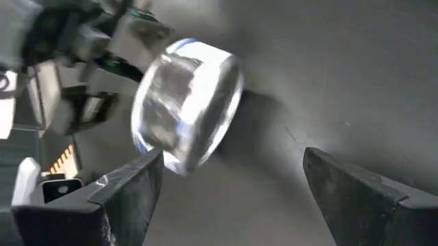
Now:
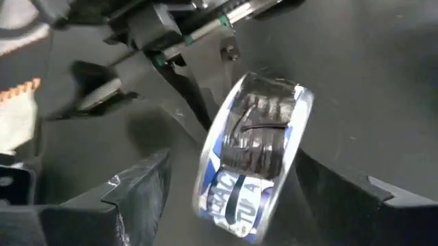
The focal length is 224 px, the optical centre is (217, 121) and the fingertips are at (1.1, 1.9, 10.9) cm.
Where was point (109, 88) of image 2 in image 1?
[90, 97]
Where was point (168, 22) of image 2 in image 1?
[92, 34]
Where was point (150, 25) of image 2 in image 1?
[82, 42]
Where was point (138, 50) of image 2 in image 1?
[88, 63]
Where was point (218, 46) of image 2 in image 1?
[132, 33]
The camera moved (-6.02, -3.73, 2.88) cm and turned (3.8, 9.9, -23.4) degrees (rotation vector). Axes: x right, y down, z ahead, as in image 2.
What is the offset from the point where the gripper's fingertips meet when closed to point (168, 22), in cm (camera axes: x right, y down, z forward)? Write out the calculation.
Match in image 1: (92, 34)
Lens distortion: small
Corrected for the turn = (92, 34) rotated by (-3.8, -9.9, 23.4) degrees = (89, -11)
Parallax in x = 89 - 168 = -79 px
Pixels from centre = 89 - 217 = -128 px
Depth = (focal length · move right - pixels from centre · move ahead) / parallax = (224 · (-6.02) - (-128) · 2.88) / (-79) = (-1348.48 - (-368.64)) / (-79) = -979.84 / (-79) = 12.4 cm
Right of the camera = (x - centre x) · depth / focal length = (168 - 217) · 12.4 / 224 = -2.7 cm
Down from the camera = (y - centre y) · depth / focal length = (22 - 121) · 12.4 / 224 = -5.5 cm
From the fingertips = (right, down, depth) - fingertips = (-2.7, -5.5, 12.4) - (1.1, 1.9, 10.9) = (-3.8, -7.4, 1.5) cm
Between the fingers? no
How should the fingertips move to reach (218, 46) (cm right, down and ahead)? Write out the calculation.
Match in image 1: (132, 33)
Lens distortion: small
Corrected for the turn = (132, 33) rotated by (-3.8, -9.9, 23.4) degrees = (131, 9)
Parallax in x = 131 - 218 = -87 px
Pixels from centre = 131 - 217 = -86 px
Depth = (focal length · move right - pixels from centre · move ahead) / parallax = (224 · (-6.02) - (-86) · 2.88) / (-87) = (-1348.48 - (-247.68)) / (-87) = -1100.8 / (-87) = 12.7 cm
Right of the camera = (x - centre x) · depth / focal length = (218 - 217) · 12.7 / 224 = 0.1 cm
Down from the camera = (y - centre y) · depth / focal length = (46 - 121) · 12.7 / 224 = -4.3 cm
From the fingertips = (right, down, depth) - fingertips = (0.1, -4.3, 12.7) - (1.1, 1.9, 10.9) = (-1.0, -6.2, 1.8) cm
Between the fingers? no
